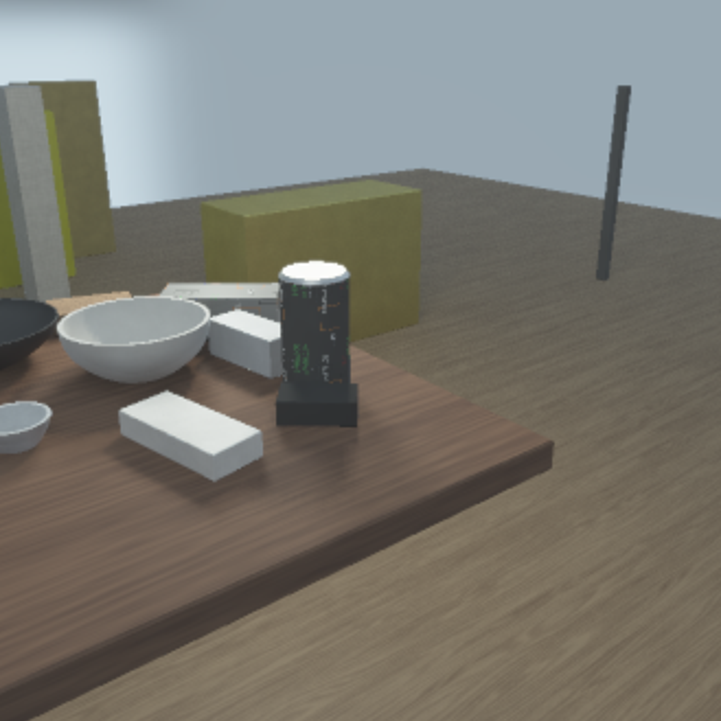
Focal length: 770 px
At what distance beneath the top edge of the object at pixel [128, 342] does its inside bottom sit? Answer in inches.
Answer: 2 inches
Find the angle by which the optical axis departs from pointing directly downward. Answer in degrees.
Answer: 68 deg
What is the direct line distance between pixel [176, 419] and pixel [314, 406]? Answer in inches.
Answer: 5 inches
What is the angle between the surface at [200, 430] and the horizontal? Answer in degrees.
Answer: 0 deg
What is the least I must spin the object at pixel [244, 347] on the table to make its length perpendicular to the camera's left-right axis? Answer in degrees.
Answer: 47 deg
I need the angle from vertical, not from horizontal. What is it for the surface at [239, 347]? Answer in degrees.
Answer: 0 deg
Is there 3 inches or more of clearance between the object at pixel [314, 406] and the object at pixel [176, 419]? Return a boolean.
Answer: false
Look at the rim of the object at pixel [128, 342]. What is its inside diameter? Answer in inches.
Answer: 6 inches
